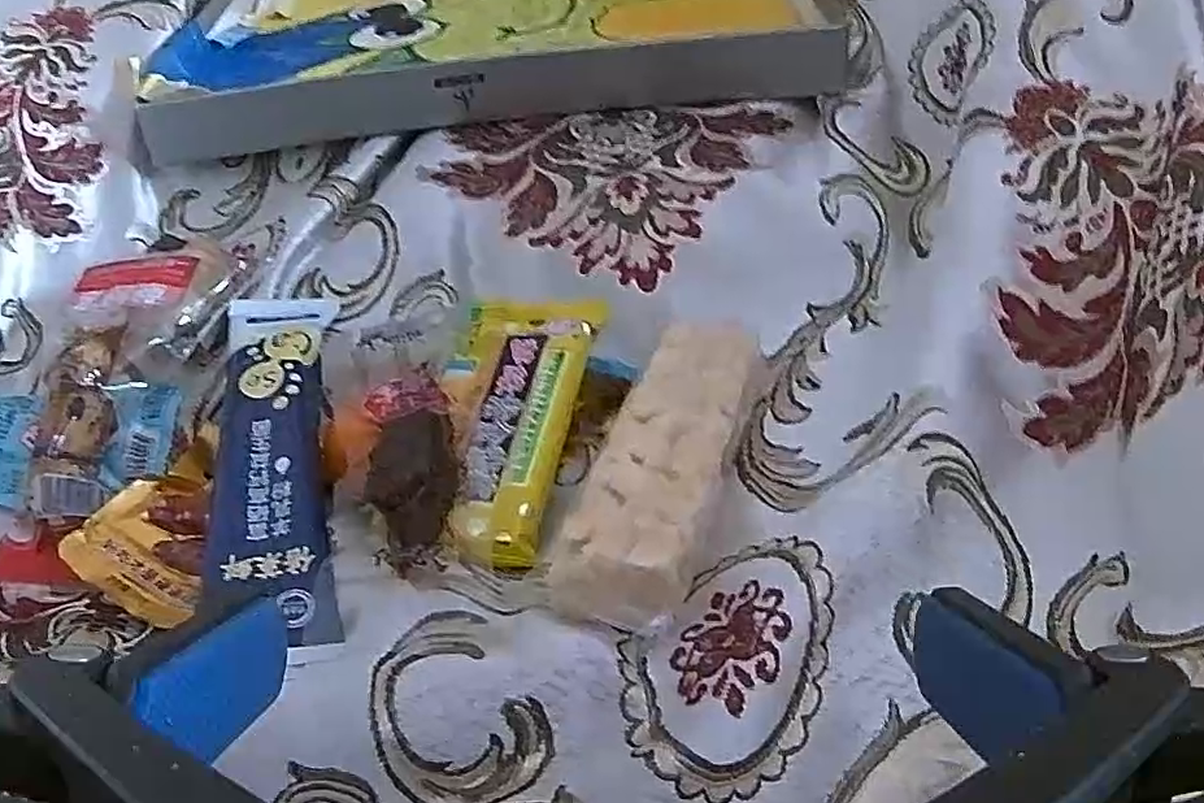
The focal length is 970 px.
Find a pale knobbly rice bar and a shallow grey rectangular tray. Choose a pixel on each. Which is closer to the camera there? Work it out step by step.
Pale knobbly rice bar: pixel (655, 482), depth ≈ 27.4 cm
Shallow grey rectangular tray: pixel (499, 92), depth ≈ 43.8 cm
Depths: 27.4 < 43.8
Closer: pale knobbly rice bar
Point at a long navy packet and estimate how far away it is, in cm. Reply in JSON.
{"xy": [272, 495], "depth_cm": 29.2}
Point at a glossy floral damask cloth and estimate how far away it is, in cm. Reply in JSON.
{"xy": [1044, 274], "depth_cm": 31.7}
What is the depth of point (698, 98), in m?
0.446
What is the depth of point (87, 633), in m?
0.265
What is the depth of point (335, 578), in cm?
27.4
